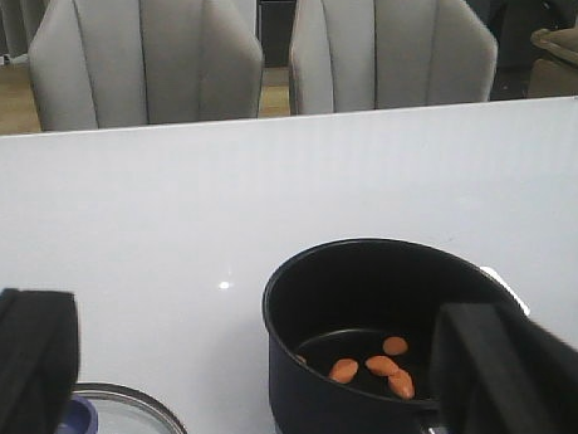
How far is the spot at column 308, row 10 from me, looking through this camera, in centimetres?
133 centimeters

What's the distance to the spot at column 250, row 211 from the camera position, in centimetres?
70 centimeters

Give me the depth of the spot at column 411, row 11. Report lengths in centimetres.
141 centimeters

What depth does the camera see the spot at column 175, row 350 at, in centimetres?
49 centimeters

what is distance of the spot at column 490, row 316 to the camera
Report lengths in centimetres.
10 centimeters

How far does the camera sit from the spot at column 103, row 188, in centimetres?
73 centimeters

